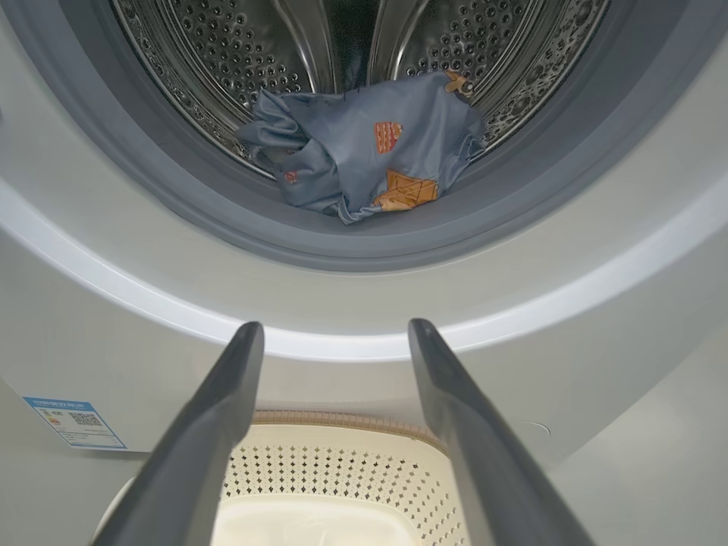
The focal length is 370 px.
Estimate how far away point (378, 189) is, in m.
0.258
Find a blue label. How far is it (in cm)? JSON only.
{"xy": [74, 423], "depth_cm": 38.7}
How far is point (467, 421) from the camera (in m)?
0.071
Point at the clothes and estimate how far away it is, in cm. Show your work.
Location: (366, 152)
Edges: (356, 90), (370, 216)
Apparent size = √((370 - 356)² + (216 - 90)²) = 127 px
Real size ≈ 8.4 cm
Depth = focal length × real size / apparent size = 370 × 8.4 / 127 = 24.5 cm
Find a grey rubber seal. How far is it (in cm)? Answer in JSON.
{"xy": [184, 189], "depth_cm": 21.9}
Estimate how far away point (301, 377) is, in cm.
30.9
